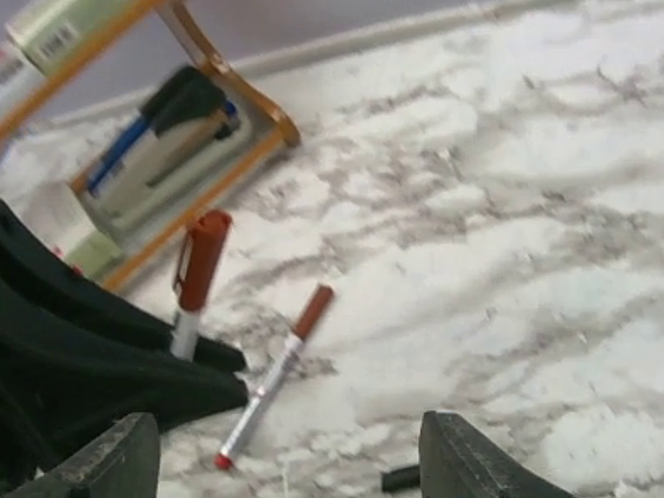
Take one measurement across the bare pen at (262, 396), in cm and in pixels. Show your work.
Real size ≈ 14.2 cm
Endpoints: (220, 468), (328, 286)
Size in pixels = √((328 - 220)² + (468 - 286)²) = 212 px
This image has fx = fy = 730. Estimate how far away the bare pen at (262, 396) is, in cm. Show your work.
Depth = focal length × real size / size in pixels = 730 × 14.2 / 212 = 48.9 cm
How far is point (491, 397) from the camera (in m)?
0.41
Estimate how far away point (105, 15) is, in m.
0.53
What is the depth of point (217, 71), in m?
0.64
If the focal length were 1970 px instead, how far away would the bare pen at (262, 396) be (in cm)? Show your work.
Depth = focal length × real size / size in pixels = 1970 × 14.2 / 212 = 132.0 cm
